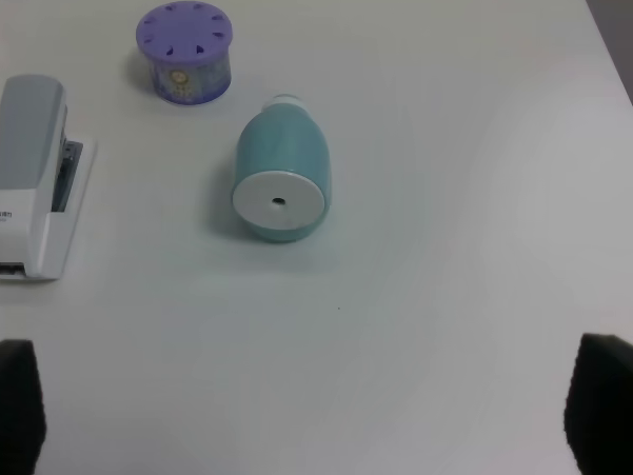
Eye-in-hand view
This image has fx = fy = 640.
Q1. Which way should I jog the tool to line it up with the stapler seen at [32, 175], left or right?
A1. Left.

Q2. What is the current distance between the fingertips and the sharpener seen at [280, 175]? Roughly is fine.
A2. Approximately 0.28 m.

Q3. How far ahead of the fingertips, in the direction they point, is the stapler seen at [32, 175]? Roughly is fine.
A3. Approximately 0.28 m.

